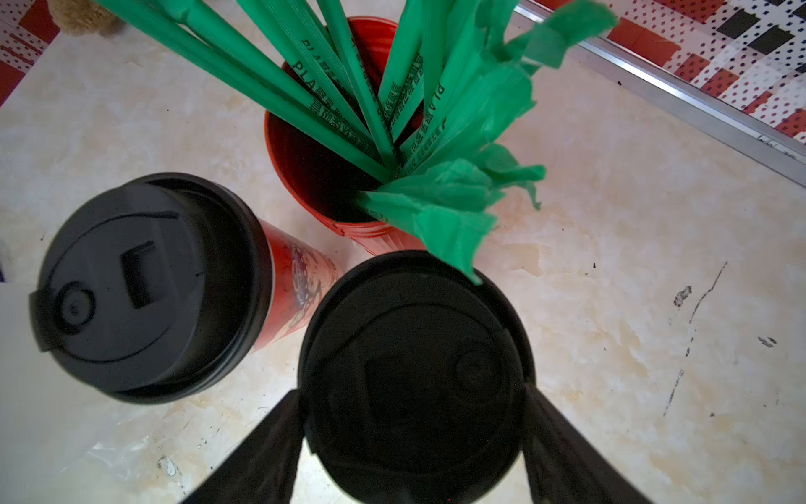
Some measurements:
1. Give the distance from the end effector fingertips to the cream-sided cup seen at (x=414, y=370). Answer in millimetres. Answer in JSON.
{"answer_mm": 14}
